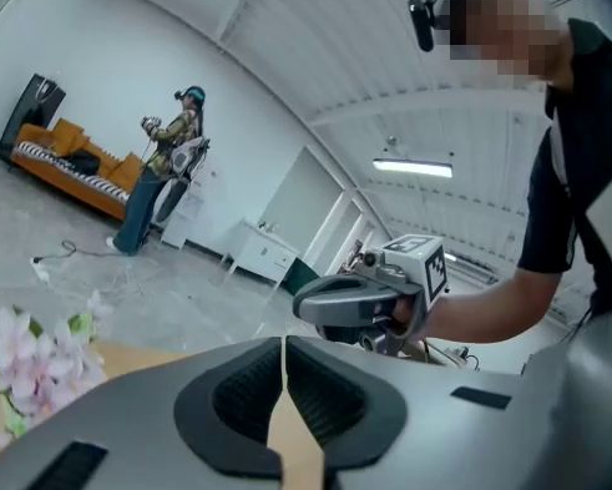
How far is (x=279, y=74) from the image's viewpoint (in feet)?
7.273

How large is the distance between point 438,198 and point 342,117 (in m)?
2.145

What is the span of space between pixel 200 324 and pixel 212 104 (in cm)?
280.3

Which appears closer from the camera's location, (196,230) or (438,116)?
(438,116)

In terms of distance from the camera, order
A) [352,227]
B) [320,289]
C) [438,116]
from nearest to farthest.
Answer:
[320,289]
[438,116]
[352,227]

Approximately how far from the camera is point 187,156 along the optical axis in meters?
1.214

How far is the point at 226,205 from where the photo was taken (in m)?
2.704

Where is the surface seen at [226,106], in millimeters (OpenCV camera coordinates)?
(-1105, -2029, 2204)

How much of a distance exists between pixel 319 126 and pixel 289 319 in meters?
3.207

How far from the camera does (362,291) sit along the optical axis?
0.173m

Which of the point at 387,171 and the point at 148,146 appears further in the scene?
the point at 387,171

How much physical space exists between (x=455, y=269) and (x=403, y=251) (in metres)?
5.934

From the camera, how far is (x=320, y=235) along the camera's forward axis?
4.329 metres

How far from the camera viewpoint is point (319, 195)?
3915 mm

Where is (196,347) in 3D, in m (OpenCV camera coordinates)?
(-0.669, 0.644, 0.958)

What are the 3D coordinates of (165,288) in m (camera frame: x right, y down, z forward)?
(-1.146, 0.362, 1.263)

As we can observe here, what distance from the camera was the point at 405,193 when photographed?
11.238 ft

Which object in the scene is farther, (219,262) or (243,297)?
(219,262)

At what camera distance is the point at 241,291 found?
2.251 meters

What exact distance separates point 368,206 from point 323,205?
1503 millimetres

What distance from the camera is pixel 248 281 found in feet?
9.221

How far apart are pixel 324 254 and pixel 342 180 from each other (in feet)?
6.000

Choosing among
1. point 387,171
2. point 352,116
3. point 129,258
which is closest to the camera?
point 129,258
